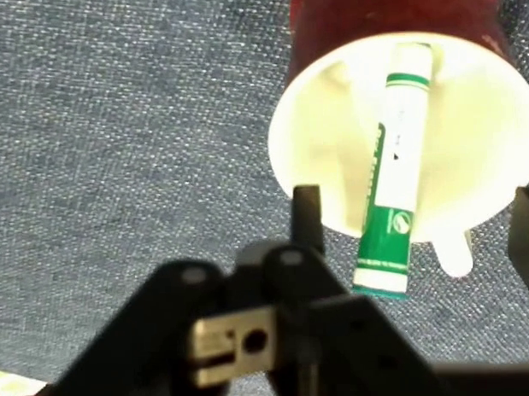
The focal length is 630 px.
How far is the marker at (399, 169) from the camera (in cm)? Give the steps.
Actual size ≈ 1.6 cm
Opposite edges: (372, 166), (419, 172)
Apparent size = √((419 − 372)² + (172 − 166)²) = 47 px
Distance = focal length × actual size / apparent size = 630 × 1.6 / 47 = 21.4 cm
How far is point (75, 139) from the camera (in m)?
0.34
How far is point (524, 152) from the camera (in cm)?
21.2
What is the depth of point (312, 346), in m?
0.10
